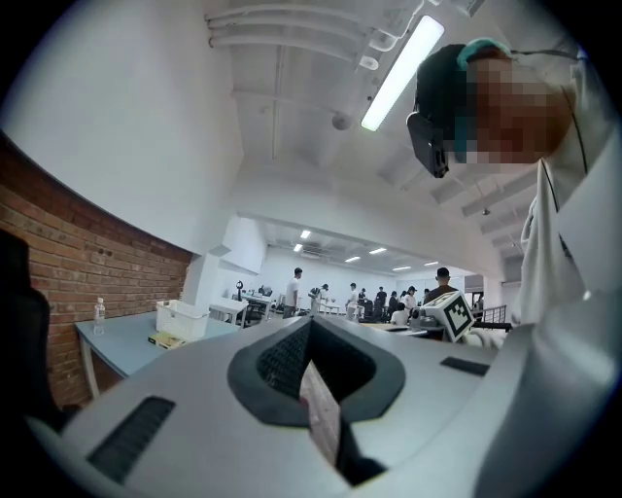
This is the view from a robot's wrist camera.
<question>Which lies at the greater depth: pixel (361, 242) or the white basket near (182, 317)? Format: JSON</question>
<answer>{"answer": "pixel (361, 242)"}</answer>
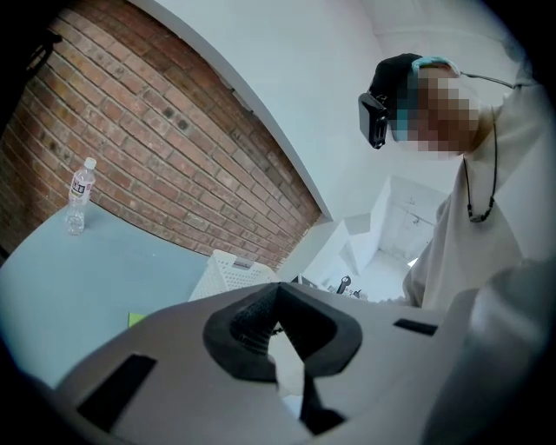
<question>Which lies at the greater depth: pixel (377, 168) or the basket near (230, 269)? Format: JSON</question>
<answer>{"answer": "pixel (377, 168)"}</answer>
